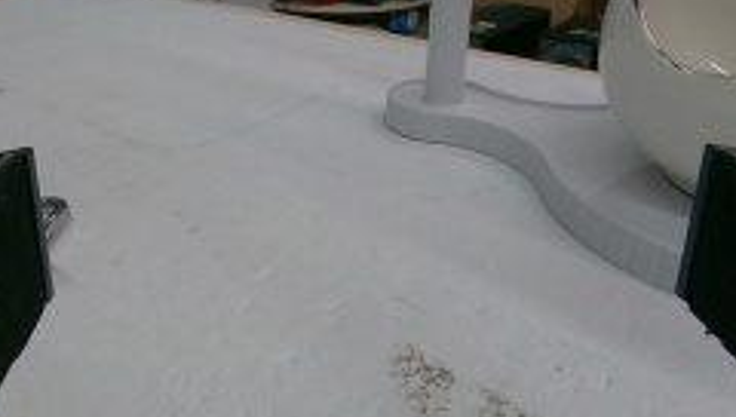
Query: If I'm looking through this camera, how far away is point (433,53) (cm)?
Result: 33.5 centimetres
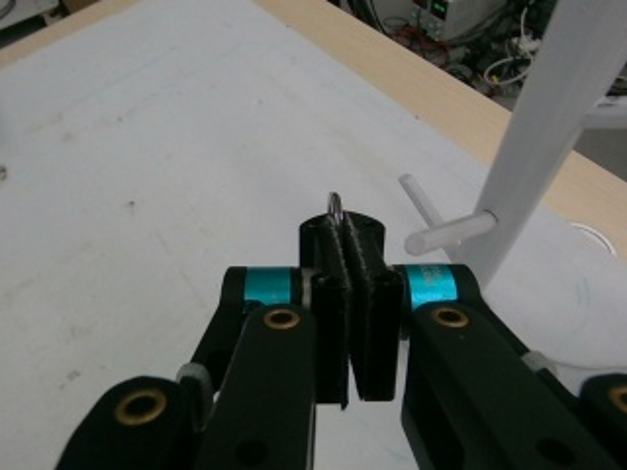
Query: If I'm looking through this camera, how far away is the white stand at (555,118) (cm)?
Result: 12.0 centimetres
